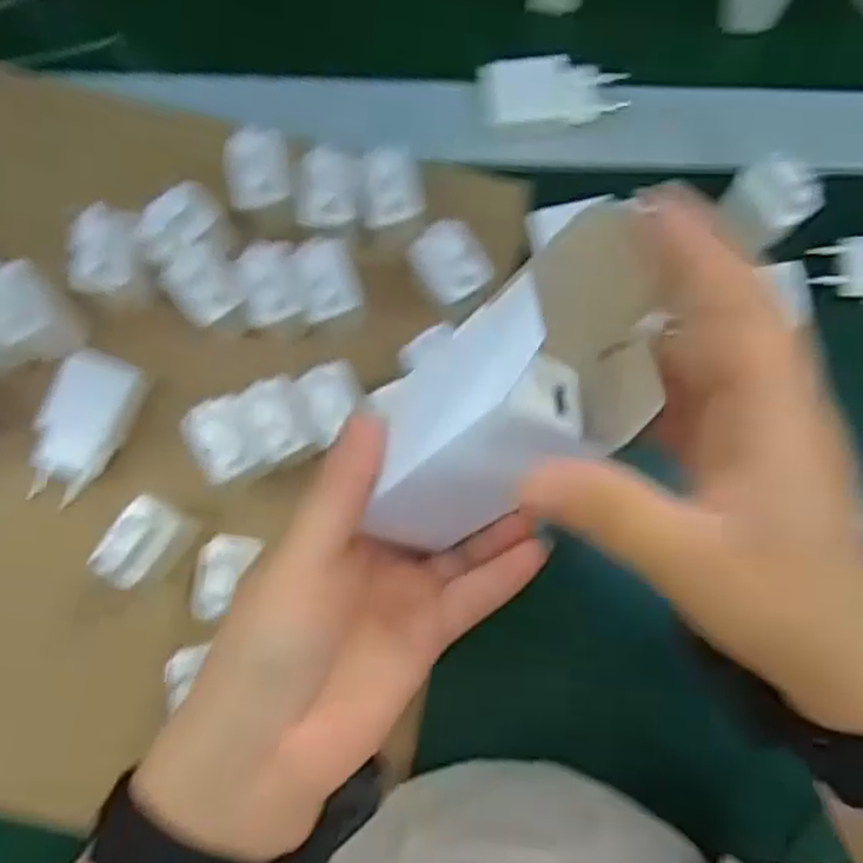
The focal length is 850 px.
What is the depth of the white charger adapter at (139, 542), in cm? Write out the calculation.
Edge pixels: (168, 503), (107, 584)
True size: about 5.0 cm
Apparent size = sqrt((168 - 107)^2 + (584 - 503)^2) = 101 px
Depth = focal length * true size / apparent size = 850 * 5.0 / 101 = 42.1 cm
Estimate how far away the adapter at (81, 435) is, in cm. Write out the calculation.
Edge pixels: (95, 350), (31, 498)
True size: about 8.8 cm
Apparent size = sqrt((95 - 31)^2 + (498 - 350)^2) = 161 px
Depth = focal length * true size / apparent size = 850 * 8.8 / 161 = 46.5 cm
